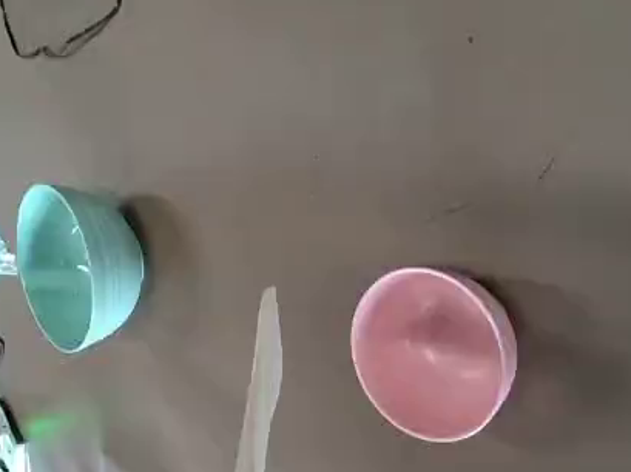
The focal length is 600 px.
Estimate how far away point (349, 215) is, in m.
0.492
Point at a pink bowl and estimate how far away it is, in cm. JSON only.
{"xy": [431, 337], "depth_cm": 44.5}
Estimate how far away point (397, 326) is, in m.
0.449
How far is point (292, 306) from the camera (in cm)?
56.2
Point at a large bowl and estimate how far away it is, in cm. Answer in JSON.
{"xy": [74, 279], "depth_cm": 78.0}
